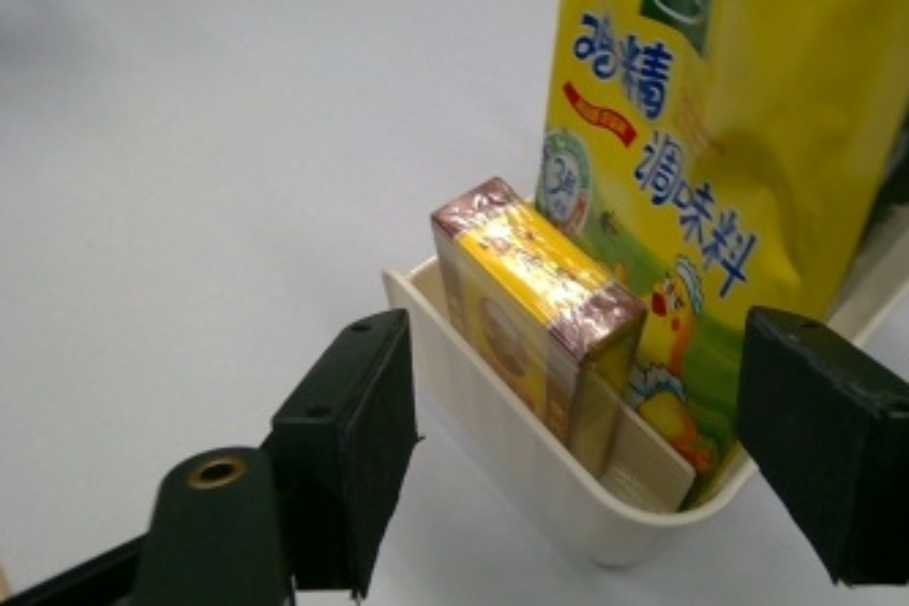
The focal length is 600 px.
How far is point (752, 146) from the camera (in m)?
0.133
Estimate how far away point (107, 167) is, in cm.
34.1
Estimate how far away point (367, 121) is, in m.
0.379
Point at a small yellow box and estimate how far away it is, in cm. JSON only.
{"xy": [544, 315], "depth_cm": 16.0}
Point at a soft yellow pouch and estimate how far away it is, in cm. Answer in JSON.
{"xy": [732, 83], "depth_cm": 13.2}
